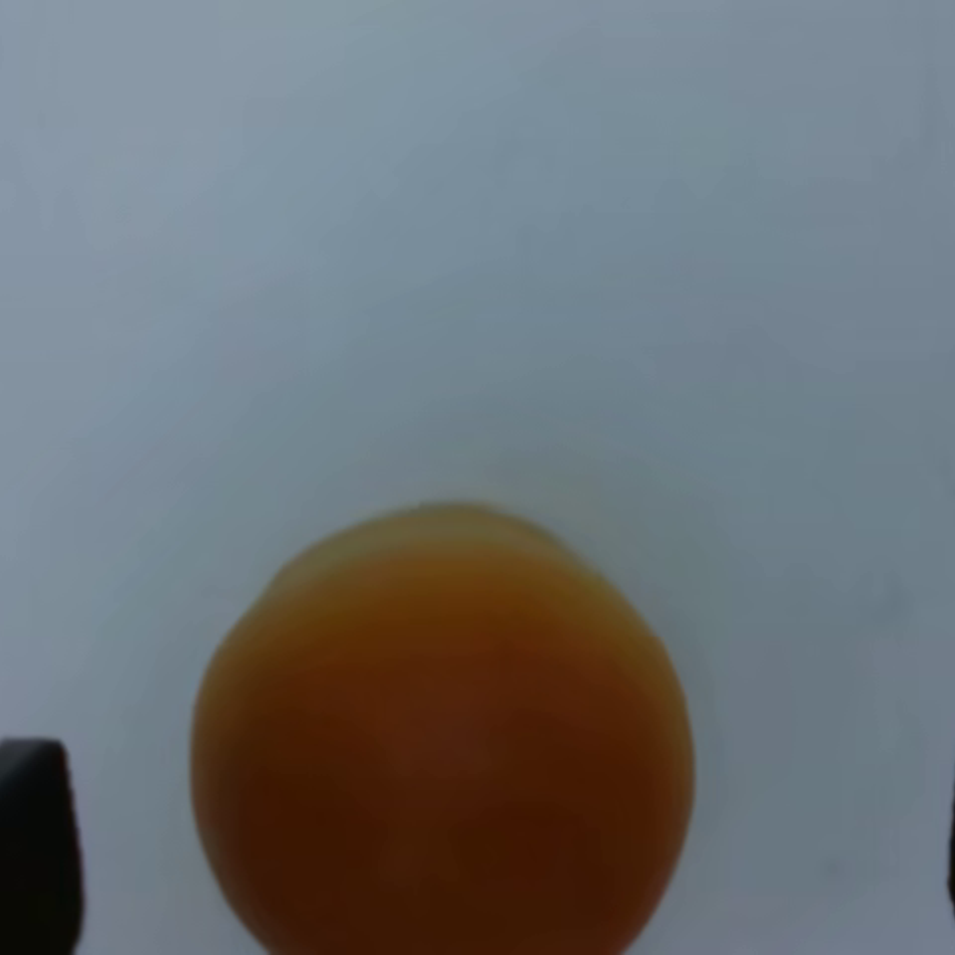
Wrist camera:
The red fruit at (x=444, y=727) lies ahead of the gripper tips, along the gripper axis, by 12 mm.
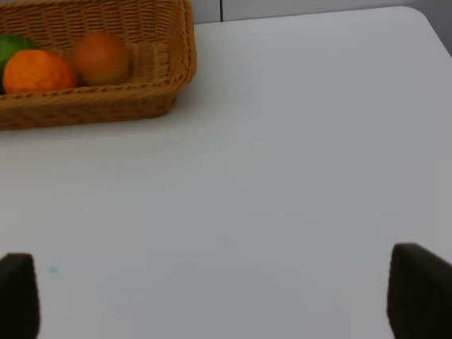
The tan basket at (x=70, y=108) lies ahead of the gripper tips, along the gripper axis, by 387 mm.
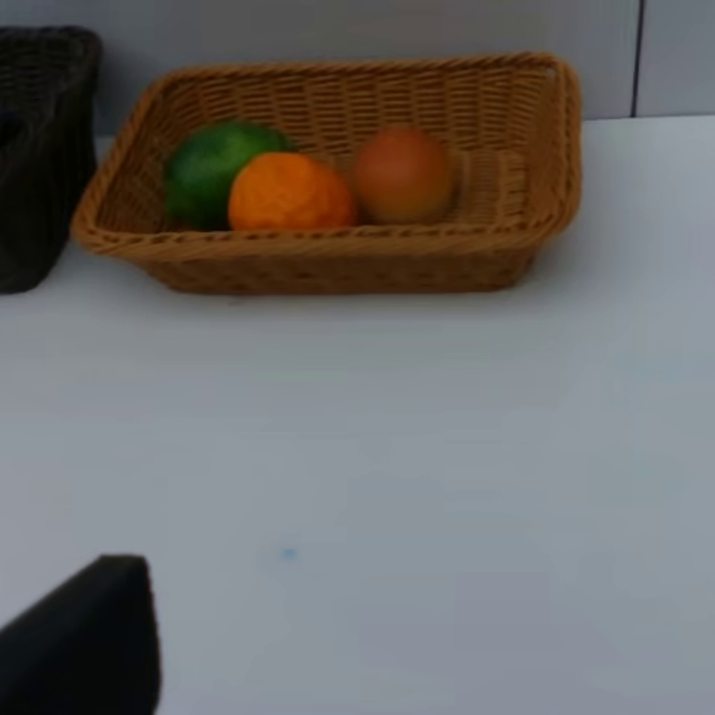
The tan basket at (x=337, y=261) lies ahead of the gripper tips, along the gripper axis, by 399 mm.
